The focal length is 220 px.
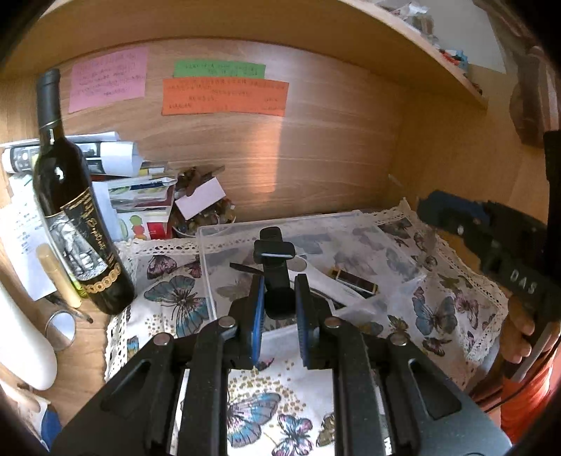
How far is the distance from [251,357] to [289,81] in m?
0.377

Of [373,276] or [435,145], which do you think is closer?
[373,276]

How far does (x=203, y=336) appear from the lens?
68mm

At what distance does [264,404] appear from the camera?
0.503 ft

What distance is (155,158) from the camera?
0.295 m

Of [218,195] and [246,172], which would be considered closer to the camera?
[218,195]

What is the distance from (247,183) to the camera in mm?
389

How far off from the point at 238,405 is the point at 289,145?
0.395 meters

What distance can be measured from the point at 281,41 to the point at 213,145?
0.204 meters

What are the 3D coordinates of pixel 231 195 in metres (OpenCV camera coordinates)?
(-0.091, -0.057, 0.390)

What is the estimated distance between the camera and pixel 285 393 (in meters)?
0.166

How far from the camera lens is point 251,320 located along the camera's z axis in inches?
3.15

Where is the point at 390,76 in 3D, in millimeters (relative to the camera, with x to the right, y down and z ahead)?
(233, -318, 333)

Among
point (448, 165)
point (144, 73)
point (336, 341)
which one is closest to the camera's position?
point (336, 341)

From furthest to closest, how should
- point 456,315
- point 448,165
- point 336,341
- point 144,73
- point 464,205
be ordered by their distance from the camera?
point 448,165 → point 456,315 → point 144,73 → point 464,205 → point 336,341

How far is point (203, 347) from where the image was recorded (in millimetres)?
62

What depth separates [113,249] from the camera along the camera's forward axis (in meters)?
0.195

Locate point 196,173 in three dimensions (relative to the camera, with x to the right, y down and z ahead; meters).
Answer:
(-0.122, -0.077, 0.290)

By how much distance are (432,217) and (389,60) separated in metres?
0.275

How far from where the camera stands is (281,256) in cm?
13.1

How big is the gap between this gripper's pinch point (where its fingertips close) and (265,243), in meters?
0.027

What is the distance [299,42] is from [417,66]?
0.180 meters

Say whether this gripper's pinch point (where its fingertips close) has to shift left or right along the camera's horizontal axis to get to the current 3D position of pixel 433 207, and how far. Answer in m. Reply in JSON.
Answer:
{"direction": "right", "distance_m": 0.111}

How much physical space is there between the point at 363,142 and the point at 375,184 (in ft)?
0.425

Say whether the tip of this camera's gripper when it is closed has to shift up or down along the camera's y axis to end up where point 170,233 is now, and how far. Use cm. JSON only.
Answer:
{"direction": "up", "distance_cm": 2.6}

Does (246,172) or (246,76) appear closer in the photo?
(246,76)

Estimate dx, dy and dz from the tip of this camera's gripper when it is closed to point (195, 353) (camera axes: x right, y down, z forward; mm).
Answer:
(-28, 7, -73)
